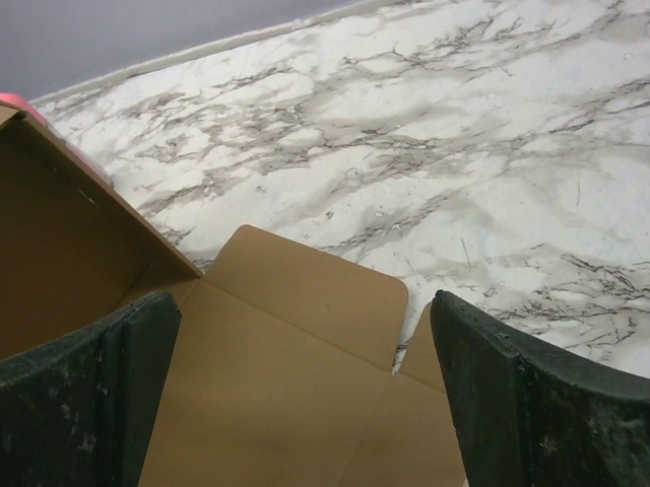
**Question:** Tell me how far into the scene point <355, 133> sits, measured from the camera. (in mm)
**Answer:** 398 millimeters

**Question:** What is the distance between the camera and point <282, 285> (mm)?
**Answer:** 332 millimeters

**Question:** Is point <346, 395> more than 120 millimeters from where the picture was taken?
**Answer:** yes

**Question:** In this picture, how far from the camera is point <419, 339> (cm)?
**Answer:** 27.7 centimeters

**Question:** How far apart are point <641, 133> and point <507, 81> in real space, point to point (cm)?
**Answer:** 11.1 centimeters

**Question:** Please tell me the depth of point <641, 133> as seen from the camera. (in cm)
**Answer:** 30.4 centimeters

